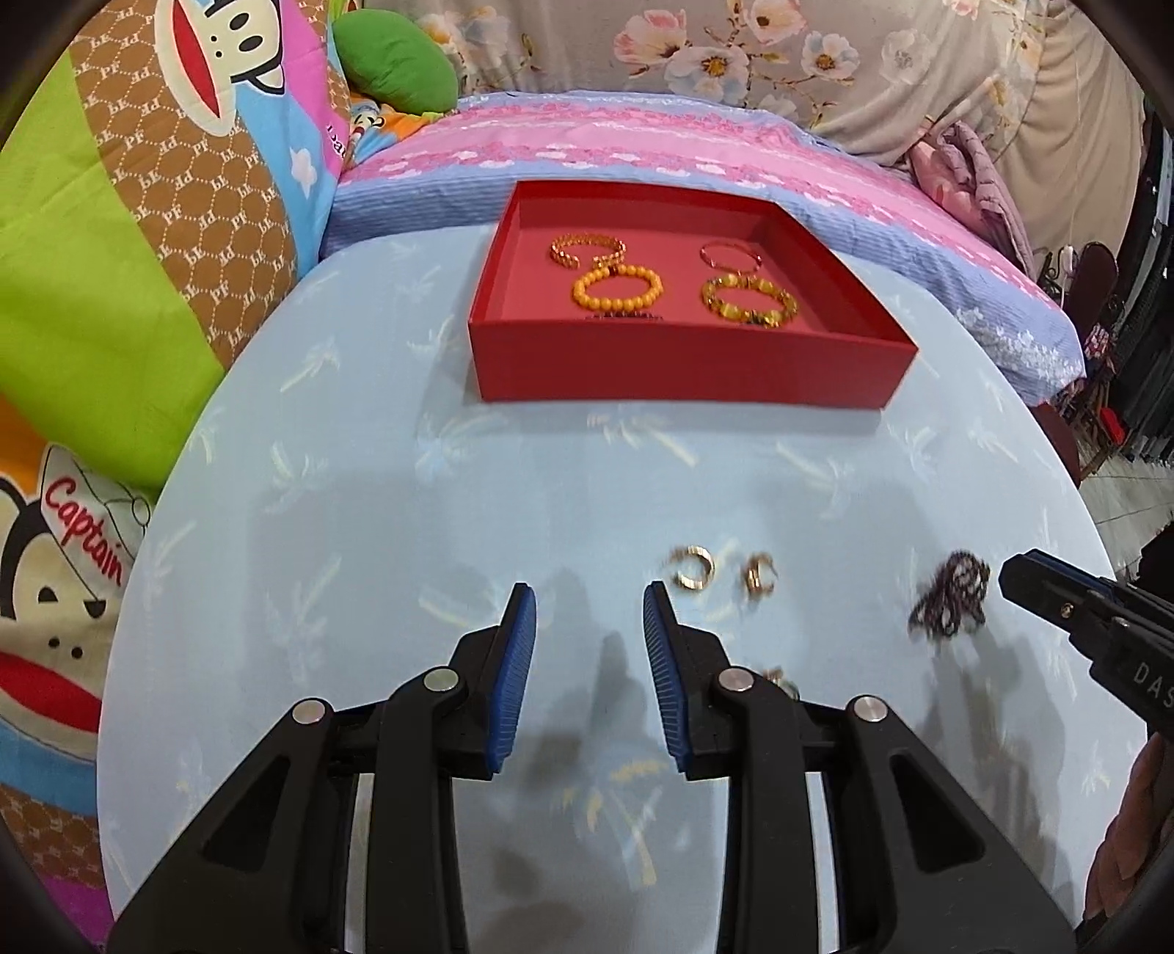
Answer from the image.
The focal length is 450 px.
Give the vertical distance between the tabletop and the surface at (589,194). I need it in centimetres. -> It's 3.4 cm up.
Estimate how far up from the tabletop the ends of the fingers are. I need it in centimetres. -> The tips are 3.4 cm up.
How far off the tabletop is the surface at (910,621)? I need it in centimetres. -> Its height is 0.0 cm.
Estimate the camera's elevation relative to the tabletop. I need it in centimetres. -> The camera is at 15.9 cm.
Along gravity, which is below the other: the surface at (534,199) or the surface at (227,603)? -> The surface at (227,603) is lower.
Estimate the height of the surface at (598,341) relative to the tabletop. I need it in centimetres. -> It's 3.9 cm up.
